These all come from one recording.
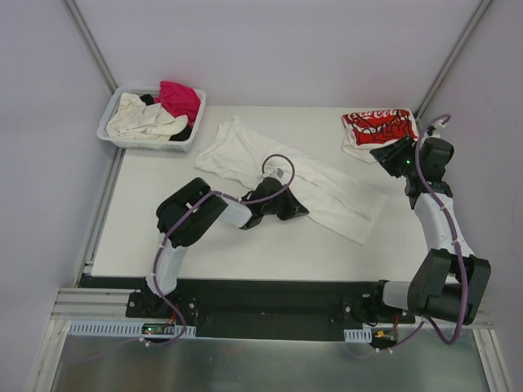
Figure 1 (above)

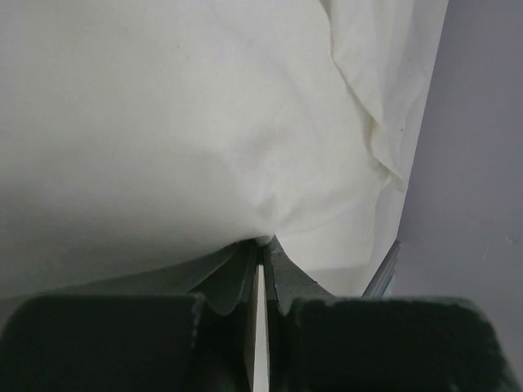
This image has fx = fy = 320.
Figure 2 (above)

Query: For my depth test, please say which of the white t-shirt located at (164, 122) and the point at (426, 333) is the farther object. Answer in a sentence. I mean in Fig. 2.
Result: Measured from the camera, the farther of the white t-shirt located at (164, 122) and the point at (426, 333) is the white t-shirt located at (164, 122).
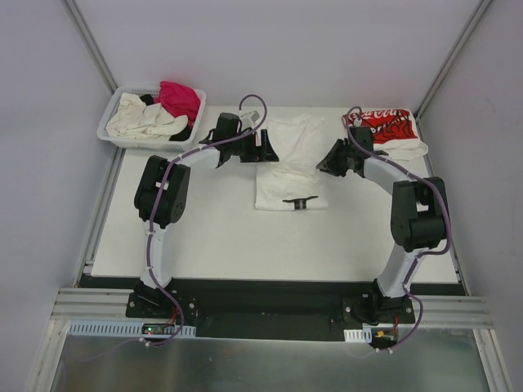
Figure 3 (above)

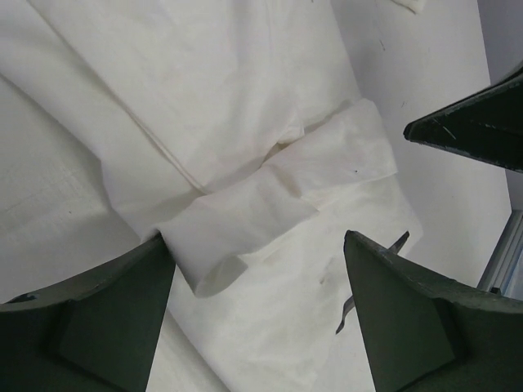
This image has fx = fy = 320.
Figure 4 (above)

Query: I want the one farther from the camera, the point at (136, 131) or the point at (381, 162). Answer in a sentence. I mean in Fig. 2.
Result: Looking at the point at (136, 131) and the point at (381, 162), the one further back is the point at (381, 162).
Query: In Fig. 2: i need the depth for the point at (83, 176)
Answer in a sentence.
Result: The distance between the camera and the point at (83, 176) comes out to 7.4 cm.
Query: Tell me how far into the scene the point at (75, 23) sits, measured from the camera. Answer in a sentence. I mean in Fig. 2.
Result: Seen from the camera, the point at (75, 23) lies at a depth of 6.2 cm.
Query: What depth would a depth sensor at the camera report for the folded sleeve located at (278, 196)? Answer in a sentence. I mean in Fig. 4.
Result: The folded sleeve located at (278, 196) appears at a camera distance of 20.0 cm.
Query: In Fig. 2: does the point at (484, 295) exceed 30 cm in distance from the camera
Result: Yes.
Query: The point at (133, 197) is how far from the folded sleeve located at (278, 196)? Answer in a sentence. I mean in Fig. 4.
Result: Going straight from the folded sleeve located at (278, 196) to the point at (133, 197) covers 8.4 cm.
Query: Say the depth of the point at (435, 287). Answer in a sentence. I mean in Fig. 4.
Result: Along the camera's viewing axis, the point at (435, 287) is 8.2 cm out.
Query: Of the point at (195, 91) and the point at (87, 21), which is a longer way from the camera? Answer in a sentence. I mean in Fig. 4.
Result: When the point at (195, 91) and the point at (87, 21) are compared by camera distance, the farther is the point at (195, 91).
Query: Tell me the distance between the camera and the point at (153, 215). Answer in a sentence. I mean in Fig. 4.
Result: From the lens, the point at (153, 215) is about 17.7 cm away.
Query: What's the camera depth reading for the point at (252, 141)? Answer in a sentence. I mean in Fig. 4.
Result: Along the camera's viewing axis, the point at (252, 141) is 21.5 cm out.
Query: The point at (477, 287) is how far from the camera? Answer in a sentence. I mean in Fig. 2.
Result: In camera coordinates, the point at (477, 287) has a depth of 57.7 cm.
